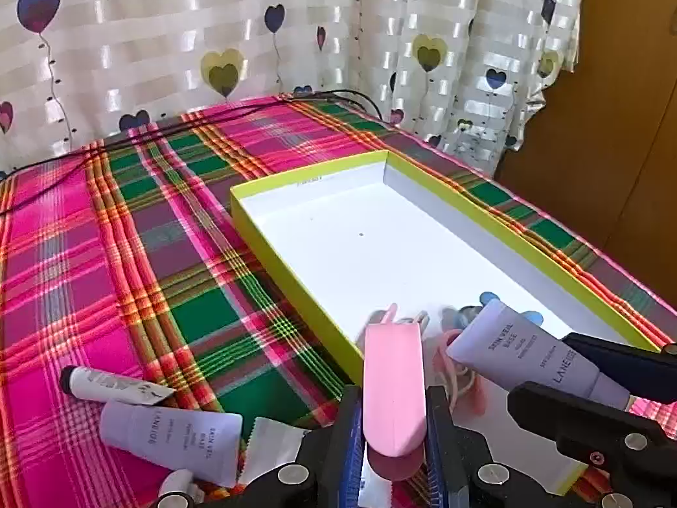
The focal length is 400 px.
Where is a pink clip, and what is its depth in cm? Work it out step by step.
Pixel: (393, 367)
Opposite edges: (363, 393), (424, 391)
Apparent size = √((424 − 363)² + (393 − 391)²) = 61 px
Physical size ≈ 1.8 cm
Depth = focal length × physical size / apparent size = 400 × 1.8 / 61 = 11.8 cm
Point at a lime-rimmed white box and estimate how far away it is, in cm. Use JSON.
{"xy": [304, 179], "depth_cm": 30.8}
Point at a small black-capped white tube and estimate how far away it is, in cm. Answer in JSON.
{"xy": [110, 383], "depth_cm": 16.0}
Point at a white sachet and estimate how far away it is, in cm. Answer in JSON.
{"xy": [272, 442], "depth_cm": 17.2}
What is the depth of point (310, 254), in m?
0.274
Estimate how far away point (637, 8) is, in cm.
64.6
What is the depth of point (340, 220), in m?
0.310
